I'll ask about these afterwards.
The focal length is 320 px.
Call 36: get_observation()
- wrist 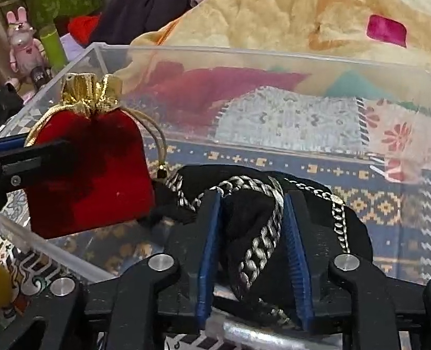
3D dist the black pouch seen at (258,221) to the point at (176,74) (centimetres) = 15
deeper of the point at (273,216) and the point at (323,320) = point at (273,216)
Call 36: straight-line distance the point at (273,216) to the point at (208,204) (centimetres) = 3
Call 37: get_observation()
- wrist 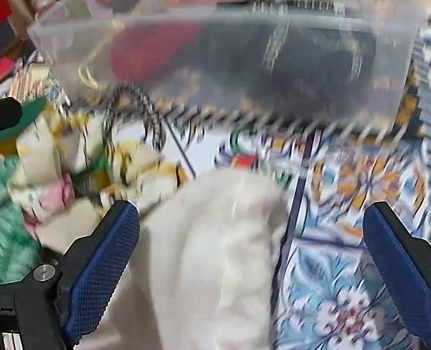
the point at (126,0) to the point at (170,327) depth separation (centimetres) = 16
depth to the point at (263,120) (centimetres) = 19
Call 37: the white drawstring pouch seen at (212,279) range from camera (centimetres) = 12
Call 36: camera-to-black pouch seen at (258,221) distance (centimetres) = 12
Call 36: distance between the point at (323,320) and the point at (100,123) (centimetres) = 14
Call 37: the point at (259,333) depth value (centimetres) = 11
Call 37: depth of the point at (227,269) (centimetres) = 12
